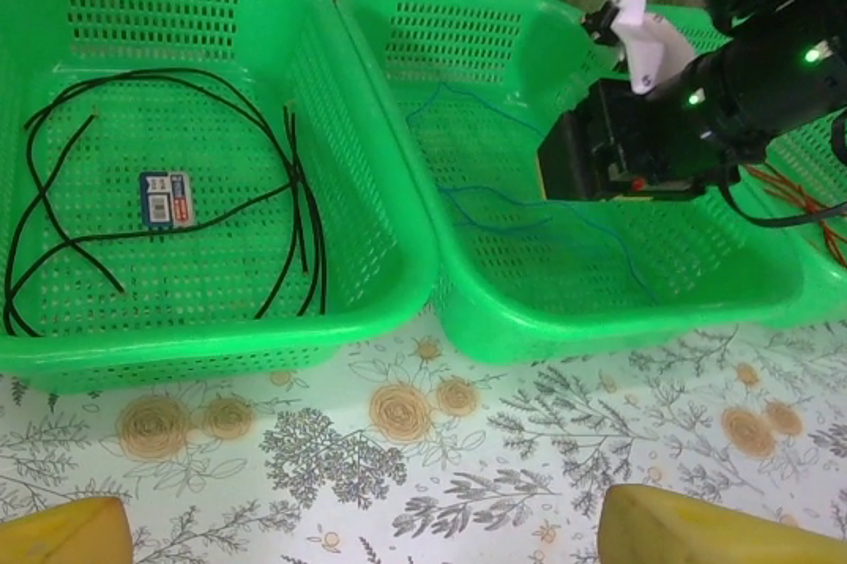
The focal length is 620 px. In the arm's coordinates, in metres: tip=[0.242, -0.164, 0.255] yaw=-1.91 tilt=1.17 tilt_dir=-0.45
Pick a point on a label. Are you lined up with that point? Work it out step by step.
Label: pixel (166, 192)
Spot straight below the gripper: below the image
Gap right in the image ≈ -0.085 m
Gap up in the image ≈ 0.310 m
Image right, in the arm's axes = (cos(yaw), sin(yaw)) = (cos(-1.91), sin(-1.91)) = (-0.333, -0.943)
Image up, in the arm's axes = (-sin(yaw), cos(yaw)) = (0.943, -0.333)
Move = gap right × image right + gap up × image up = -0.085 × (-0.333, -0.943) + 0.310 × (0.943, -0.333) = (0.321, -0.023) m
New position = tip + move = (0.242, -0.164) + (0.321, -0.023) = (0.563, -0.187) m
Distance to move = √(0.321² + (-0.023)²) = 0.322 m
Lined up (within 0.02 m)? 0.322 ≥ 0.02, so no
